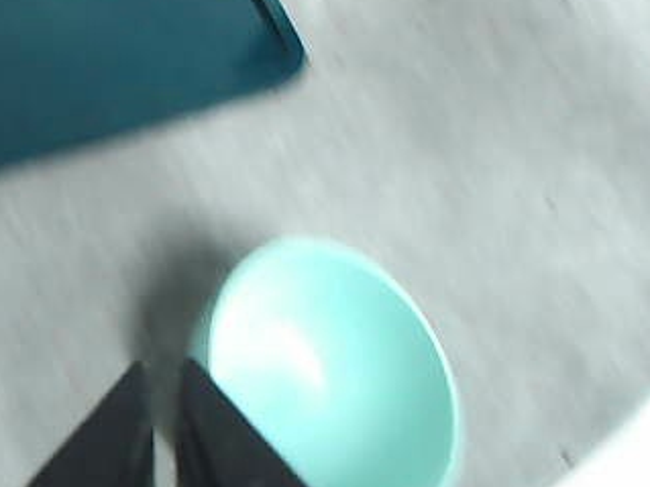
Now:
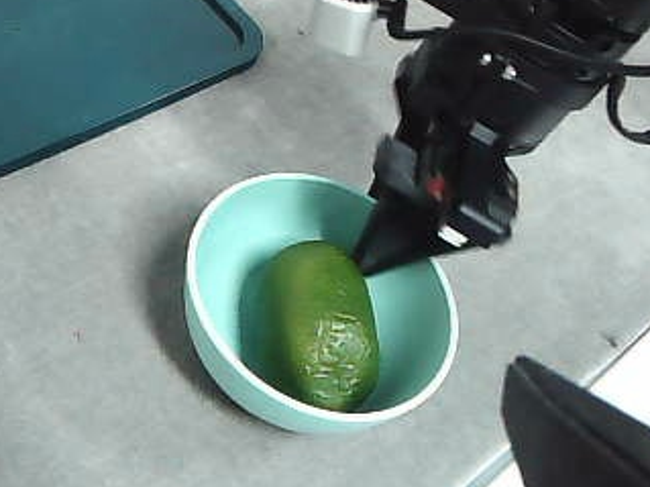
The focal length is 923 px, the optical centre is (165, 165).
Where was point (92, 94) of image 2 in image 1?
[123, 90]
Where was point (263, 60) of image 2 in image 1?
[299, 82]
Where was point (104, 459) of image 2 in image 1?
out of view
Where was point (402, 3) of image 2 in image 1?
moved
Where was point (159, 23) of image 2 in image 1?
[202, 18]
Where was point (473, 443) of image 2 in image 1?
out of view
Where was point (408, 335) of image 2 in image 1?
[408, 446]
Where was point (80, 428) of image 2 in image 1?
out of view
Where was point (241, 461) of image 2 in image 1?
out of view
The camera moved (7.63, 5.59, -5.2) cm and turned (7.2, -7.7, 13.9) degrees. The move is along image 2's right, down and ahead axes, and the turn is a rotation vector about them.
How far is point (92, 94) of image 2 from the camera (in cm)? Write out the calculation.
Same point in image 1: (123, 90)
Lens distortion: small
Without the rotation = (123, 90) rotated by (-7.2, 7.7, -13.9) degrees = (243, 202)
Disparity in x = 243 − 92 = 151 px
Pixels from centre = 243 − 165 = 78 px
Depth = (focal length × move right − pixels from centre × move ahead) ÷ disparity = (923 × 7.63 − 78 × (-5.2)) ÷ 151 = (7042.49 − (-405.6)) ÷ 151 = 7448.09 ÷ 151 = 49.3 cm
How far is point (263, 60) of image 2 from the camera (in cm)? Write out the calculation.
Same point in image 1: (299, 82)
Lens distortion: small
Without the rotation = (299, 82) rotated by (-7.2, 7.7, -13.9) degrees = (416, 151)
Disparity in x = 416 − 263 = 153 px
Pixels from centre = 416 − 165 = 251 px
Depth = (focal length × move right − pixels from centre × move ahead) ÷ disparity = (923 × 7.63 − 251 × (-5.2)) ÷ 153 = (7042.49 − (-1305.2)) ÷ 153 = 8347.69 ÷ 153 = 54.6 cm
